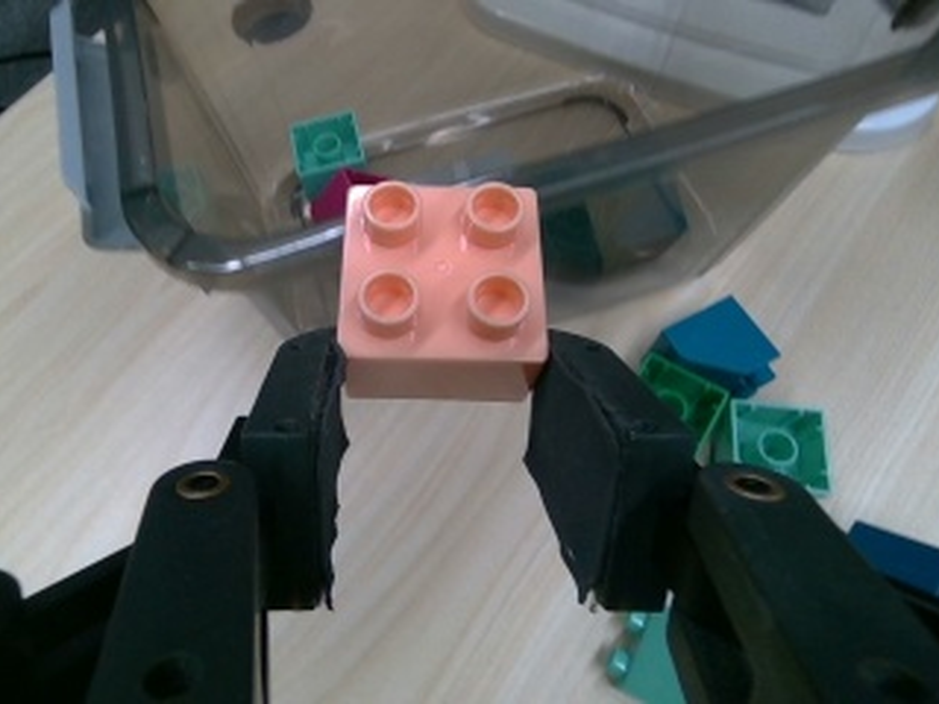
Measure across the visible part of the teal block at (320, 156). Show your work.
Actual size ≈ 3.2 cm
Endpoints: (295, 163), (360, 147)
Apparent size = √((360 - 295)² + (163 - 147)²) = 67 px
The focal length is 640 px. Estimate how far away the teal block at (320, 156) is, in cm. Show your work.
Distance = focal length · actual size / apparent size = 640 · 3.2 / 67 = 30.6 cm
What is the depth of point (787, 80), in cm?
30.6
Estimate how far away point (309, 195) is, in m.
0.303
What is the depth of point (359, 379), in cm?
10.5
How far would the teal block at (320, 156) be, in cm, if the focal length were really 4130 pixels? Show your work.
Distance = focal length · actual size / apparent size = 4130 · 3.2 / 67 = 197.3 cm
